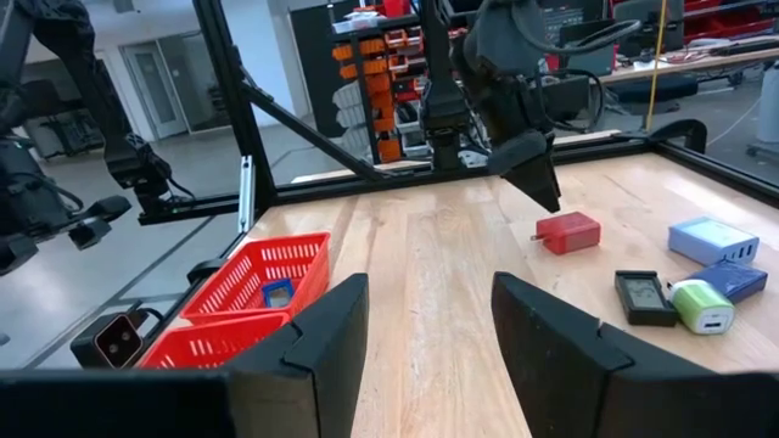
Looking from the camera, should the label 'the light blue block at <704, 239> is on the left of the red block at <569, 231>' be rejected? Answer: yes
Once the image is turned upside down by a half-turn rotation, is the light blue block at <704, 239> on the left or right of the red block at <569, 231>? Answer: left
